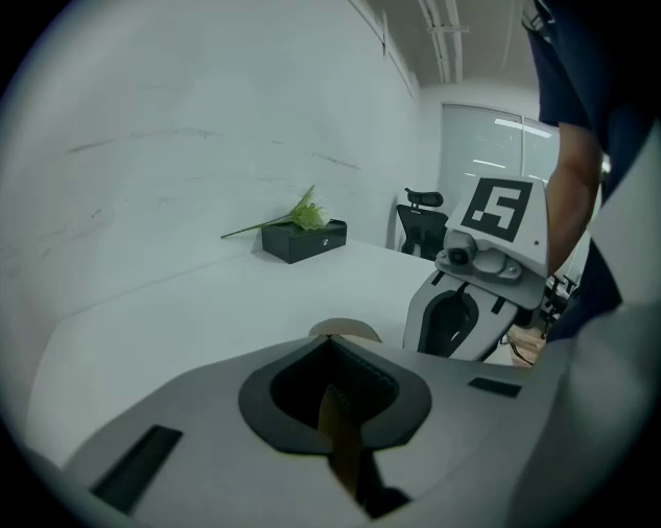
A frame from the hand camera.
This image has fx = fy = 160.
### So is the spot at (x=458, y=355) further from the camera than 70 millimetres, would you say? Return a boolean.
true

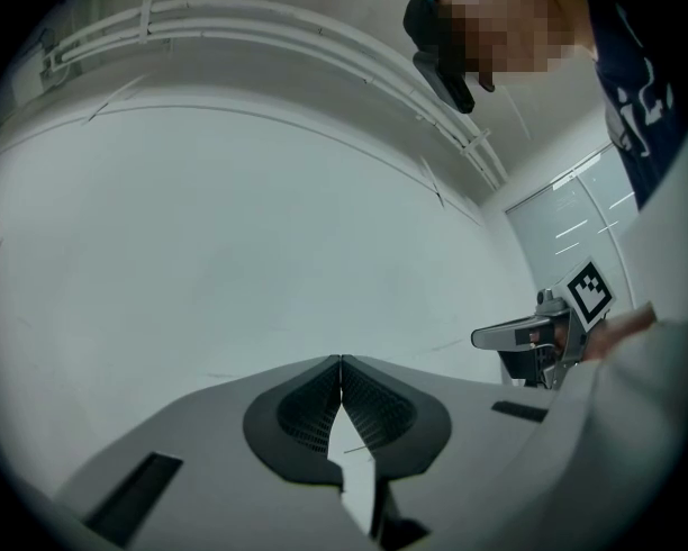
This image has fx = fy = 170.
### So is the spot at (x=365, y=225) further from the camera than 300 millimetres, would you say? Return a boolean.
true

